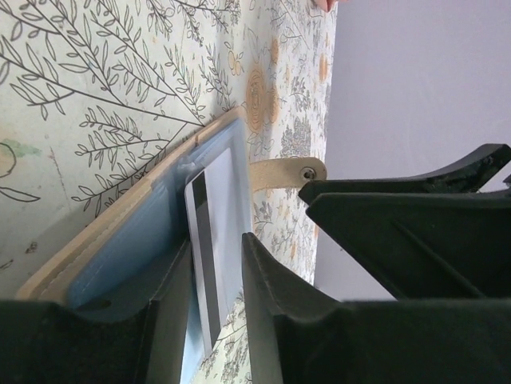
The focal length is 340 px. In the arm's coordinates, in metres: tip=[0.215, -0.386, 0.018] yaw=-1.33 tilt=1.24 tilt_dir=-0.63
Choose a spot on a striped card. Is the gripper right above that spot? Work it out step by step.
Striped card: at (222, 200)
Where the gripper would land: (207, 237)
Error right in the picture ≈ 0.022 m
Error up in the picture ≈ 0.012 m
Picture right, in the arm's axes = (cos(yaw), sin(yaw)) = (cos(-1.33), sin(-1.33)) = (0.238, -0.971)
Picture up, in the arm's axes = (-sin(yaw), cos(yaw)) = (0.971, 0.238)
Move = error right · picture right + error up · picture up = 0.022 · (0.238, -0.971) + 0.012 · (0.971, 0.238) = (0.017, -0.019) m
Target = tip + move = (0.215, -0.386) + (0.017, -0.019) = (0.232, -0.405) m
Length of the move = √(0.017² + (-0.019)²) = 0.025 m
Lined up (within 0.02 m)? 0.025 ≥ 0.02, so no
